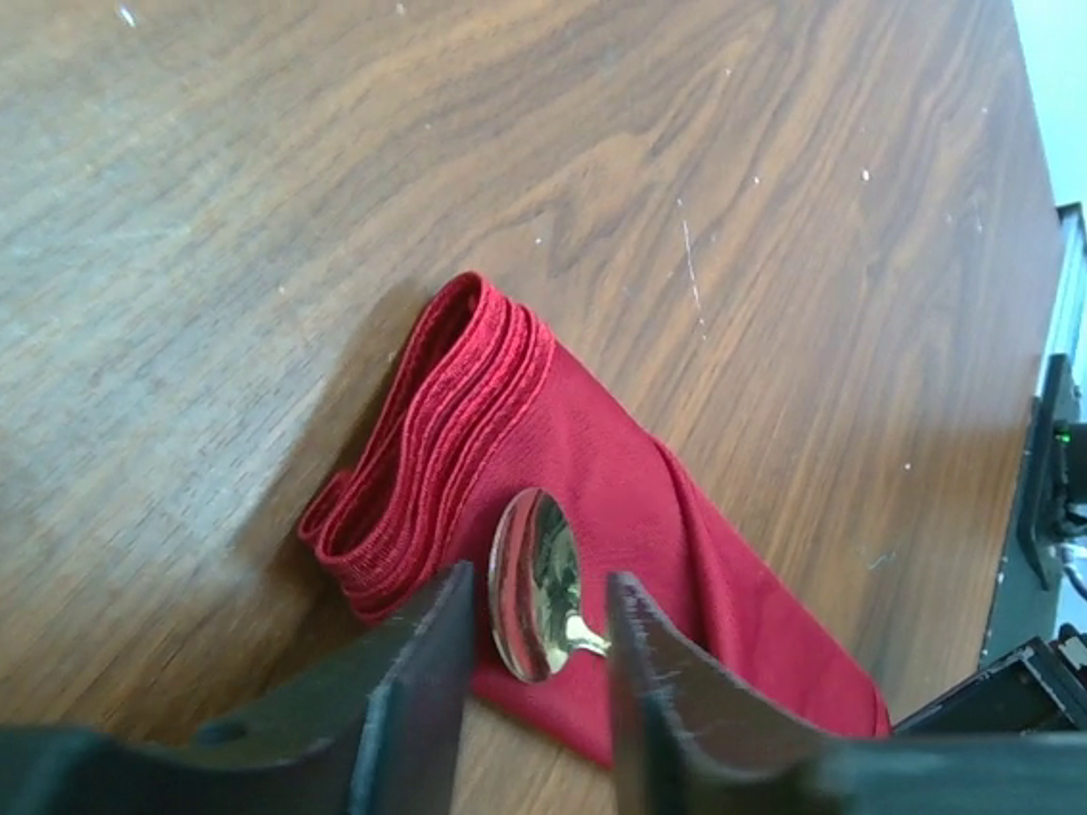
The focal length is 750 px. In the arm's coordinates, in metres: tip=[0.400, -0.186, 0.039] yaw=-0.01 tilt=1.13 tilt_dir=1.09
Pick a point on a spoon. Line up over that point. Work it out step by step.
Spoon: pixel (537, 620)
Spot straight below the gripper: (525, 584)
Gap right in the image ≈ 0.005 m
Gap up in the image ≈ -0.008 m
Image right, in the arm's axes = (cos(yaw), sin(yaw)) = (cos(-0.01), sin(-0.01)) = (1.000, -0.010)
Image up, in the arm's axes = (-sin(yaw), cos(yaw)) = (0.010, 1.000)
Move = gap right * image right + gap up * image up = 0.005 * (1.000, -0.010) + (-0.008) * (0.010, 1.000) = (0.005, -0.008) m
Goal = tip + move = (0.400, -0.186) + (0.005, -0.008) = (0.405, -0.194) m
Length of the move = sqrt(0.005^2 + (-0.008)^2) = 0.009 m
Already lined up (within 0.02 m)? 0.009 < 0.02, so yes
